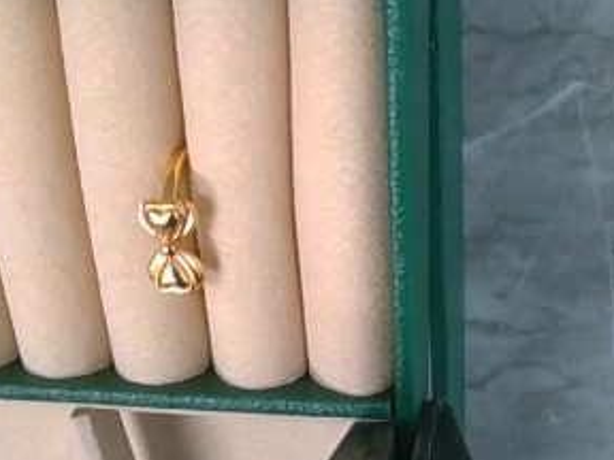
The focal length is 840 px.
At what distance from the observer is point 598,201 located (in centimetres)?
19.4

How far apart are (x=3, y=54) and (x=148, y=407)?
0.056 meters

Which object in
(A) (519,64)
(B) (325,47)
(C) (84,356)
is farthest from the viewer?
(A) (519,64)

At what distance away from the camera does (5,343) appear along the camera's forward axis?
145 mm

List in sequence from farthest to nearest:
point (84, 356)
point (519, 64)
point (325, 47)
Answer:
1. point (519, 64)
2. point (84, 356)
3. point (325, 47)

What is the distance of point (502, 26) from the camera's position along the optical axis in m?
0.187

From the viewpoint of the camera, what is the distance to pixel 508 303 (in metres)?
0.207

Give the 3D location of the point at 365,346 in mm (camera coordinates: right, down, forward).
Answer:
(9, 18, 127)

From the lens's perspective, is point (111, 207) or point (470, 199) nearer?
point (111, 207)

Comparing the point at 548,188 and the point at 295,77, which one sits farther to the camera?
the point at 548,188

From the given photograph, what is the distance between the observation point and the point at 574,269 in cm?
20.0

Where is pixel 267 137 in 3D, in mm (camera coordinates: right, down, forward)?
(-5, -13, 122)

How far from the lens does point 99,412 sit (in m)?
0.148

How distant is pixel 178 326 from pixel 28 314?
0.079ft

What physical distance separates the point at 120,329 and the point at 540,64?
0.362 feet

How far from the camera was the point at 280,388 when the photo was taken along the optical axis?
0.132 metres

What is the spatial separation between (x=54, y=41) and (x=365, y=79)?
0.045m

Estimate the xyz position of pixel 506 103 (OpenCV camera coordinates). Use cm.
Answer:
(4.6, -2.9, 19.2)

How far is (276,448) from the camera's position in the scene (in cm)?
15.5

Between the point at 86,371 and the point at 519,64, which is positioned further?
the point at 519,64

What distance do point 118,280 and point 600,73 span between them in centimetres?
11.6

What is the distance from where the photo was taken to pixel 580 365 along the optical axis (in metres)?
0.208

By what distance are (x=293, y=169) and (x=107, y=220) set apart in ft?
0.094
